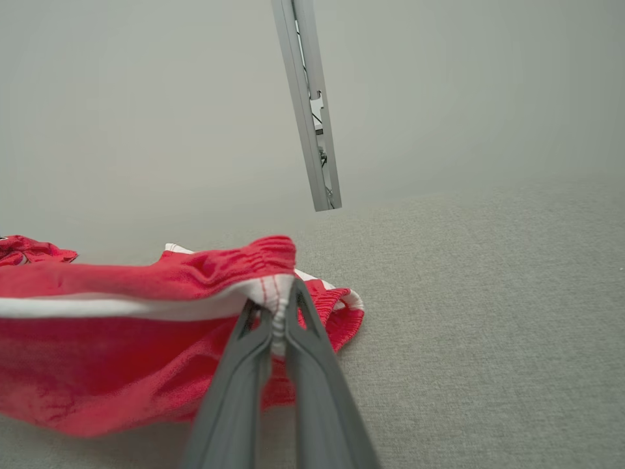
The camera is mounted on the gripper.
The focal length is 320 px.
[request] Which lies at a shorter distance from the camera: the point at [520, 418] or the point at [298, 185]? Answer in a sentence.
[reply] Between the point at [520, 418] and the point at [298, 185], the one more in the foreground is the point at [520, 418].
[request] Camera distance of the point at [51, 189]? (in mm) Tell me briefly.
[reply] The point at [51, 189] sits 753 millimetres from the camera.
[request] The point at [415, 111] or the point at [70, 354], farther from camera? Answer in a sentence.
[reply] Comparing the point at [70, 354] and the point at [415, 111], the more distant object is the point at [415, 111].
